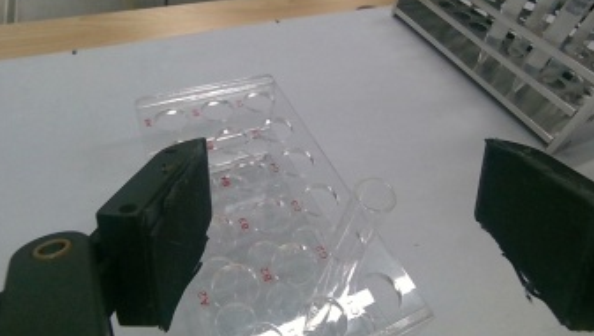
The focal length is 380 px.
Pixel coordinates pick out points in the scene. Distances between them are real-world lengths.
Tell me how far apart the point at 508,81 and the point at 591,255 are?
0.317m

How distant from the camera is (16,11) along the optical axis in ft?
5.247

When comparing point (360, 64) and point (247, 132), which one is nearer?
point (247, 132)

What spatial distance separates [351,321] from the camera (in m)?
0.139

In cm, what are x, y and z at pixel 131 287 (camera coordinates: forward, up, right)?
(6.9, -2.1, -2.9)

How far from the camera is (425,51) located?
1.323 ft

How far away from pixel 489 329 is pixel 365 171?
12.5cm

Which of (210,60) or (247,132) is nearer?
(247,132)

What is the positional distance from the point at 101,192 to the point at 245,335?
0.161m

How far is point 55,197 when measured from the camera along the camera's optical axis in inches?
9.40

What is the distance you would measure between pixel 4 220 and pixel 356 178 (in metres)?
0.220

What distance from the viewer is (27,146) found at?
0.863 feet

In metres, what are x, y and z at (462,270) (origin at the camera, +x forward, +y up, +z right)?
(0.235, -0.063, 0.102)

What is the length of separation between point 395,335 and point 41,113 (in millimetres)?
287

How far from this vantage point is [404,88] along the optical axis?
354mm

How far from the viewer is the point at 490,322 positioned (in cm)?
21.5

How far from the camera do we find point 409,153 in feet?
0.976

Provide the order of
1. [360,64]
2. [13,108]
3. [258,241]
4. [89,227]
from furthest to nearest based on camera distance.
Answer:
[360,64], [13,108], [89,227], [258,241]

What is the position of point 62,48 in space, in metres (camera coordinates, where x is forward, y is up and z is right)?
(0.373, 0.117, -0.229)

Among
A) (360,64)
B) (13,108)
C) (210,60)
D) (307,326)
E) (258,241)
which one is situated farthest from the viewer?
(360,64)

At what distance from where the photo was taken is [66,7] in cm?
166.4
